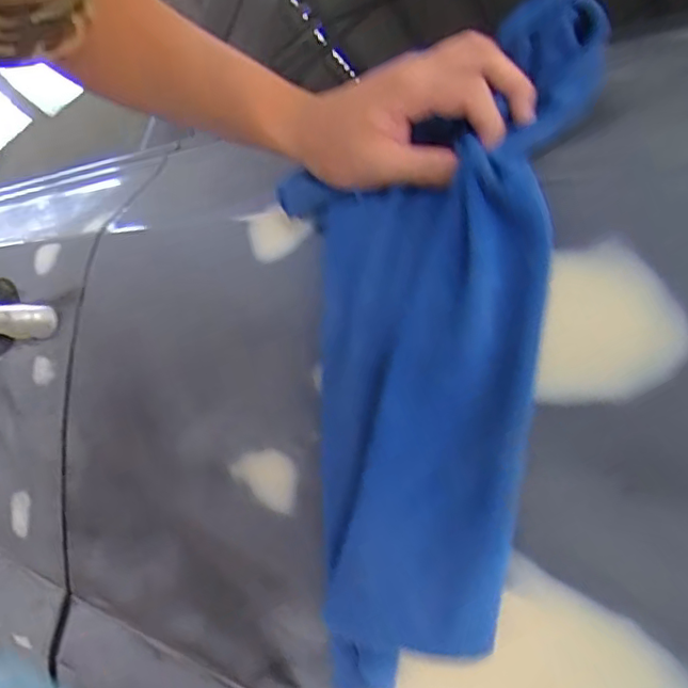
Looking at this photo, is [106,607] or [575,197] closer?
[575,197]

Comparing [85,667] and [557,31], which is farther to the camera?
[85,667]

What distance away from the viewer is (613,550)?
11.89 inches

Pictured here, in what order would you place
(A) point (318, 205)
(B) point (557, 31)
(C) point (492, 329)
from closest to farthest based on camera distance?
(C) point (492, 329) → (B) point (557, 31) → (A) point (318, 205)

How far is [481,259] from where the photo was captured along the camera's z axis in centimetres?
32.4

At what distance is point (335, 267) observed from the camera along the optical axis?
398mm

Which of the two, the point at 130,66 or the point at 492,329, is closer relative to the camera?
the point at 492,329

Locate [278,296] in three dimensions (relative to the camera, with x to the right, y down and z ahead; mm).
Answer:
(-48, -35, 445)

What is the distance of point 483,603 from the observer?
31.0 cm

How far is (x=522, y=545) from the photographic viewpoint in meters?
0.321

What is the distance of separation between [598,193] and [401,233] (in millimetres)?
158

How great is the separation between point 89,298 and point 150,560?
25.7 cm

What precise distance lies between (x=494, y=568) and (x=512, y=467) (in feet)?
0.179

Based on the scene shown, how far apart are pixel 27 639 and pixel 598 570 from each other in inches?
23.07

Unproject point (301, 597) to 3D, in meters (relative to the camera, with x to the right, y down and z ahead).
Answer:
(-0.029, 0.175, 0.410)

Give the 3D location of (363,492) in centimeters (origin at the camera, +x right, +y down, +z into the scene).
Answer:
(1.1, 8.7, 35.2)

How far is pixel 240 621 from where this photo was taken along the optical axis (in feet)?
1.466

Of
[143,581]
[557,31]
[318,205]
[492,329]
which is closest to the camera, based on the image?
[492,329]

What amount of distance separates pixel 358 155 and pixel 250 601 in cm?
32.1

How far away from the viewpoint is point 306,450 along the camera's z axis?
1.340 ft

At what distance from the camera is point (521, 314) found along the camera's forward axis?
0.310 meters

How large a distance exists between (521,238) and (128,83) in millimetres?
305

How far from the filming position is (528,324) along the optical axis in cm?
30.8
